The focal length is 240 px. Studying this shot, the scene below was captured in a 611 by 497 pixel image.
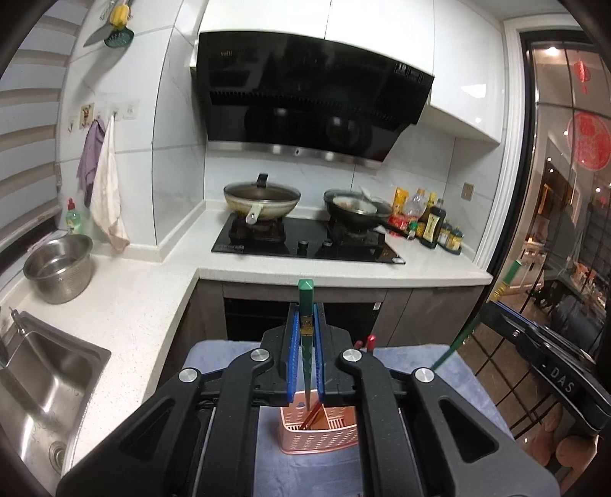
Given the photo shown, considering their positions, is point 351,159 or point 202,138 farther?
point 351,159

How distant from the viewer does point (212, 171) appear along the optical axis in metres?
1.12

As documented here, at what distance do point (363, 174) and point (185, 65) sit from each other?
1030 mm

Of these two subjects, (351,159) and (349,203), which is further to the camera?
(351,159)

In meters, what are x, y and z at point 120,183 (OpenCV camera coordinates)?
(-0.571, -0.199, 0.535)

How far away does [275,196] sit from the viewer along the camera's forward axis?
35.39 inches

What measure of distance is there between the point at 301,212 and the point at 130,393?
3.672ft

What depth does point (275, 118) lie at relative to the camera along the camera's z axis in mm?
919

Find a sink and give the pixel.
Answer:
(46,382)

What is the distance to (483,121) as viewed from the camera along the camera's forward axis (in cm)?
75.2

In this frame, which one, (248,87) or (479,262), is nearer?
(248,87)

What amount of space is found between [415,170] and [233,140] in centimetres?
103.5

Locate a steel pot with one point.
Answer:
(59, 268)

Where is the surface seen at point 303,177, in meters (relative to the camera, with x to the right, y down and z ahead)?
(-0.012, -0.372, 1.197)

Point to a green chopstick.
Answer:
(306, 302)

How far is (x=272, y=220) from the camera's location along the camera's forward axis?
3.269ft

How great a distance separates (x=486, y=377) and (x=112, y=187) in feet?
6.15

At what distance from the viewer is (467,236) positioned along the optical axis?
3.683 feet

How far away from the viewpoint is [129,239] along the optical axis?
61.8 cm

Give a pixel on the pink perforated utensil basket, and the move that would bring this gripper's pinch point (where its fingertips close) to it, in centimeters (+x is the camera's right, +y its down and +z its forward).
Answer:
[321, 432], offset (2.0, 20.2, 10.3)

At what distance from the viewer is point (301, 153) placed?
42.85 inches
